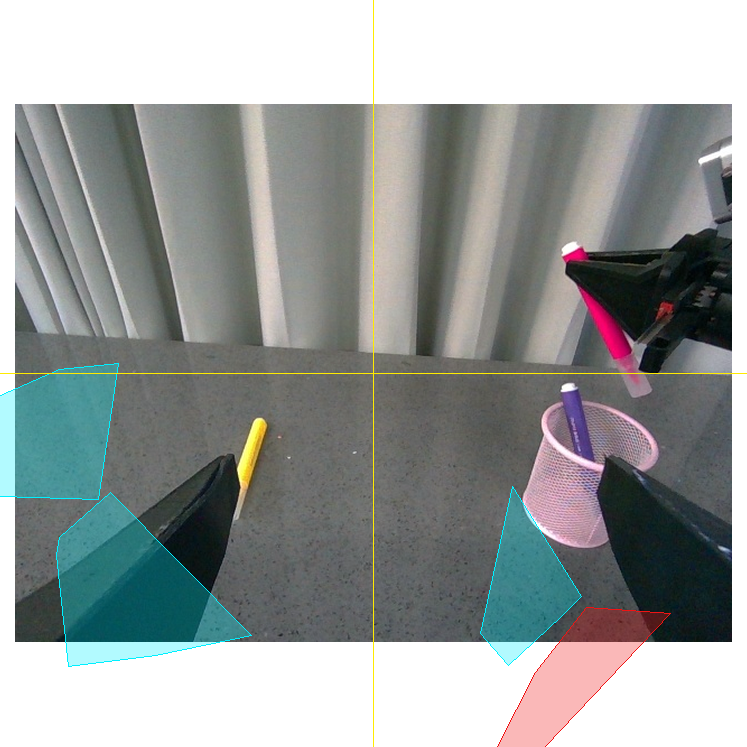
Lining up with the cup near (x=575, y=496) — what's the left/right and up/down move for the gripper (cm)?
right 15.3 / down 19.0
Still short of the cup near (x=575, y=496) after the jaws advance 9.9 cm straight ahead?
yes
